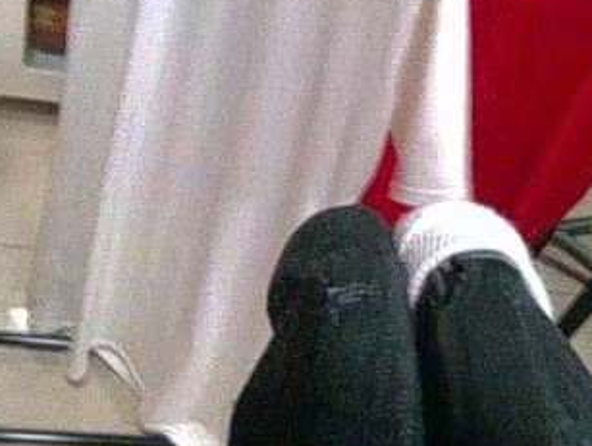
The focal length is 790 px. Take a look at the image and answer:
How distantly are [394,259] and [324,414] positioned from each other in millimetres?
22

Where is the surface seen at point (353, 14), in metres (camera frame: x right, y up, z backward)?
(0.042, 0.152, -0.563)

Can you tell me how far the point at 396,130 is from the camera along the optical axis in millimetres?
565

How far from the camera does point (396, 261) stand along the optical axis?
0.079m

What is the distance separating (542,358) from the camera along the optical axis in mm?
70

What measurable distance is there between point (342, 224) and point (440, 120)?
46.1cm

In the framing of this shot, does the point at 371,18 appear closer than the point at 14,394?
Yes

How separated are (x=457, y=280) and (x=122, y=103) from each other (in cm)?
67.0

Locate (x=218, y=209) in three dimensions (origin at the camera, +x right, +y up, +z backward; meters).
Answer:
(-0.073, 0.013, -0.752)

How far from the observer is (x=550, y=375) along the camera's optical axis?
0.223 feet

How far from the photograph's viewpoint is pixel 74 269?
3.067ft

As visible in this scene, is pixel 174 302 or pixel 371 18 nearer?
pixel 371 18

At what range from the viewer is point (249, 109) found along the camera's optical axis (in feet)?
2.212

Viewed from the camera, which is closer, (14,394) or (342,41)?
(342,41)

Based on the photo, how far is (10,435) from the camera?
91.9cm

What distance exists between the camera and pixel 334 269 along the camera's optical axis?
75 mm

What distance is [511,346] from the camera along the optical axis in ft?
0.231

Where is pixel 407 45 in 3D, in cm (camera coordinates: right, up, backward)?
(7.9, 12.4, -53.9)

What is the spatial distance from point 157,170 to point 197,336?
0.622 ft

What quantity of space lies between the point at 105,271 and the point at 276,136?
0.310 meters
